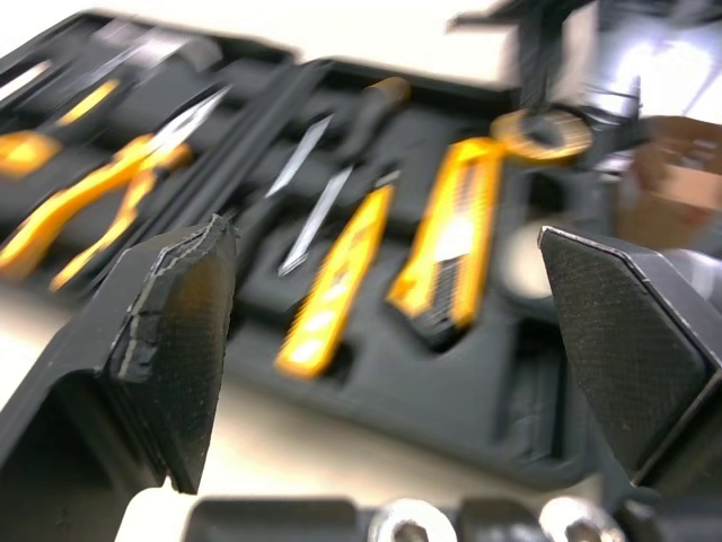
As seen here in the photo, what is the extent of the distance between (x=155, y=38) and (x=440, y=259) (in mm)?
263

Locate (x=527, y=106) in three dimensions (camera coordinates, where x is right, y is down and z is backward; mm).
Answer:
(100, -99, -272)

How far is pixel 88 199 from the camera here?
0.731 feet

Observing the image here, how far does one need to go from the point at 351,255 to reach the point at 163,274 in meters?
0.151

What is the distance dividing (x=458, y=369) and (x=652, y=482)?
11.1cm

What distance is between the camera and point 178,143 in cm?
24.9

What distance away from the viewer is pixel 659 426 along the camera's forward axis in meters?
0.064

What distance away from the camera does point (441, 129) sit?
0.901 feet

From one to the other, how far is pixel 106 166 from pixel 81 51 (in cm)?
12.1

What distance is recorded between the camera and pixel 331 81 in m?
0.297

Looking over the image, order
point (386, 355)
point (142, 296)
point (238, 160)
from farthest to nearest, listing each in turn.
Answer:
point (238, 160)
point (386, 355)
point (142, 296)

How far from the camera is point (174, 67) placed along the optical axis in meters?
0.299

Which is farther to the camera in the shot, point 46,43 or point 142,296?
point 46,43

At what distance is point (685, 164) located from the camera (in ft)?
0.768

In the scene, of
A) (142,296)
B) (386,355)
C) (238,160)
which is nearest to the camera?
(142,296)

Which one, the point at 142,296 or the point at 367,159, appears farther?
the point at 367,159

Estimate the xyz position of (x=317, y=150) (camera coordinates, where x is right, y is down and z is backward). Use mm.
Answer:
(-27, -68, -258)

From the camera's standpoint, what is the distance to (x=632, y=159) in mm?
245

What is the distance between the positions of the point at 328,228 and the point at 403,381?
0.289 ft

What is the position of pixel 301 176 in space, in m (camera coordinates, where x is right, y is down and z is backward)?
(-0.034, -0.050, -0.242)

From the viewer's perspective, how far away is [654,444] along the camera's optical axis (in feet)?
0.213

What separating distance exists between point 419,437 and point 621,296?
0.105 meters

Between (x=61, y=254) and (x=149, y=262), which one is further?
(x=61, y=254)
